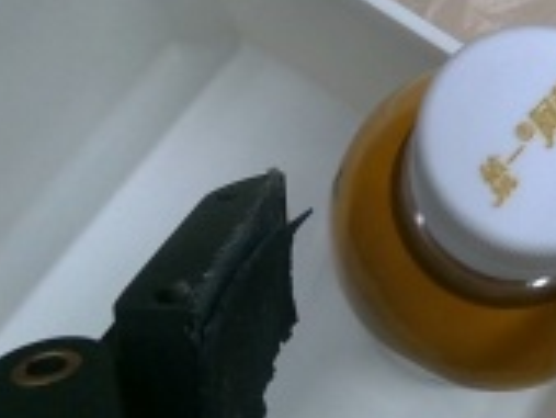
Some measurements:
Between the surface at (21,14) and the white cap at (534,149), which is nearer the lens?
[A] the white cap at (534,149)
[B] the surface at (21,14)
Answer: [A] the white cap at (534,149)
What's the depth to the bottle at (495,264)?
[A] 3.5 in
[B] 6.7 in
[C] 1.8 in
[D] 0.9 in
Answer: [A] 3.5 in
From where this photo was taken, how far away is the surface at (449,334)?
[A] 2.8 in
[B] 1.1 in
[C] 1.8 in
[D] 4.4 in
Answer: [D] 4.4 in
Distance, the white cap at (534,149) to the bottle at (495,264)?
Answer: 0.6 in
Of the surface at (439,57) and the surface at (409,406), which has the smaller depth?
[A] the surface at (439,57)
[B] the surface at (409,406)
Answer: [A] the surface at (439,57)
